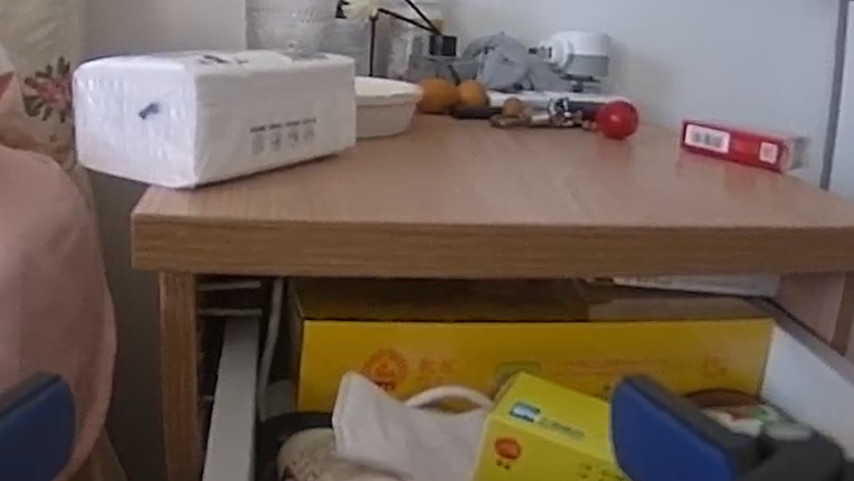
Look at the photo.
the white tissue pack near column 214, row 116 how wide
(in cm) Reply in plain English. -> The width of the white tissue pack near column 214, row 116 is 6.0cm.
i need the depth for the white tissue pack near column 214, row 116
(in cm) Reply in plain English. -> The white tissue pack near column 214, row 116 is at a depth of 37.1cm.
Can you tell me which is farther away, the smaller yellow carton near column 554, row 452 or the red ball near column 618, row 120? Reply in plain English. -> Of the pair the smaller yellow carton near column 554, row 452 and the red ball near column 618, row 120, the one farther out is the red ball.
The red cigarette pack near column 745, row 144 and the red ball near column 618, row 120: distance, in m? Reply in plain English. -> distance from the red cigarette pack near column 745, row 144 to the red ball near column 618, row 120 is roughly 0.101m
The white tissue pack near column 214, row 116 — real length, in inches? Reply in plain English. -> The longest measurement of the white tissue pack near column 214, row 116 is around 6.1in.
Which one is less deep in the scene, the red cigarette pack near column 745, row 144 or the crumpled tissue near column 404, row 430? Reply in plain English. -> Looking at the red cigarette pack near column 745, row 144 and the crumpled tissue near column 404, row 430, what sits nearer the lens is the crumpled tissue.
